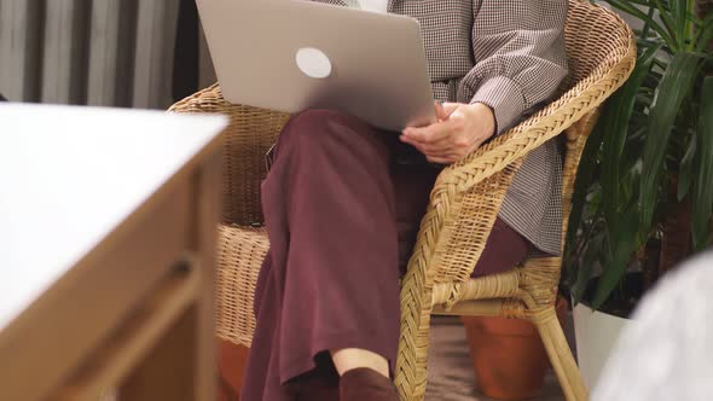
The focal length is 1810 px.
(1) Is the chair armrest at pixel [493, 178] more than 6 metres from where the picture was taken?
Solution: no
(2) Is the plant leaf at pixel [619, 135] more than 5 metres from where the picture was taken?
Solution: no
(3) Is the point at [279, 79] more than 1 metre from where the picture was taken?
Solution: yes
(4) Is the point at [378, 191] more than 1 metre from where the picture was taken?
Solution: yes
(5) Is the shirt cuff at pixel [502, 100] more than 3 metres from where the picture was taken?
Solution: no
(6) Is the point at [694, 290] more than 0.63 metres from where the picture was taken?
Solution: yes
